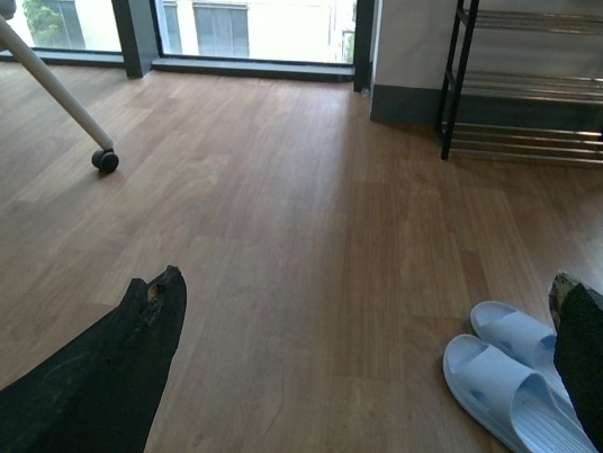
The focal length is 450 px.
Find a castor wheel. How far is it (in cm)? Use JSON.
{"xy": [105, 160], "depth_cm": 103.9}
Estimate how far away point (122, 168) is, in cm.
106.7
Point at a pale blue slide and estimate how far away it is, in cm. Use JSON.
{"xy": [505, 396], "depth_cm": 54.7}
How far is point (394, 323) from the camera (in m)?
0.722
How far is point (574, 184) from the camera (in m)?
1.110
